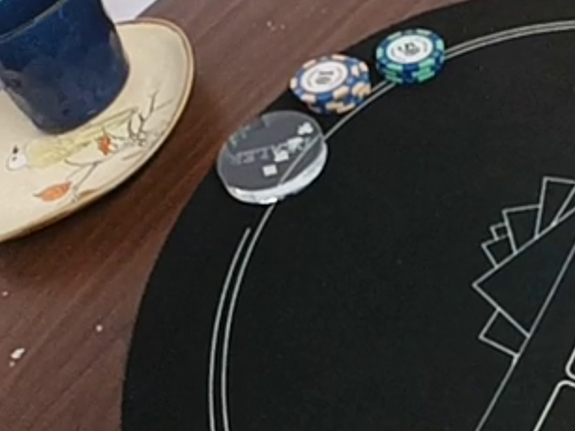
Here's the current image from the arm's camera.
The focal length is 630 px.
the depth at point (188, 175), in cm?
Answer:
36.6 centimetres.
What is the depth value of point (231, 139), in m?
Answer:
0.356 metres.
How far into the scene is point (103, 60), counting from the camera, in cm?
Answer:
40.2 centimetres.
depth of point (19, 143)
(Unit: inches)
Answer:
17.0 inches.
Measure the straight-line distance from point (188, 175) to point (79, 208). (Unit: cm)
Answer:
6.6 centimetres.
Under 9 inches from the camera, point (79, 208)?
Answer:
No.
